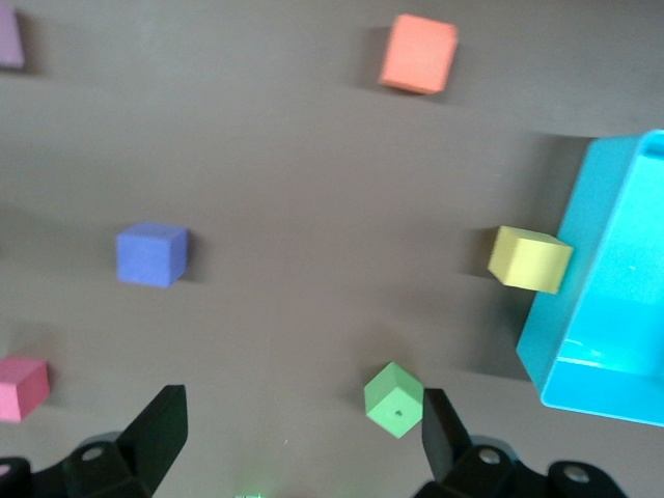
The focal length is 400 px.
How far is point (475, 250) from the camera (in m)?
0.52
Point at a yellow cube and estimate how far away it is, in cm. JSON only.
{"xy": [530, 259], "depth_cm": 46.2}
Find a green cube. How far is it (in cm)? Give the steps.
Pixel: (394, 397)
Edges: (377, 423), (413, 376)
Size in pixels = sqrt((413 - 377)^2 + (423 - 376)^2) = 59 px
Real size ≈ 8.3 cm
Depth = focal length * real size / size in pixels = 400 * 8.3 / 59 = 56.3 cm
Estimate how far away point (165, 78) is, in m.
0.47
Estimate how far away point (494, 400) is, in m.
0.59
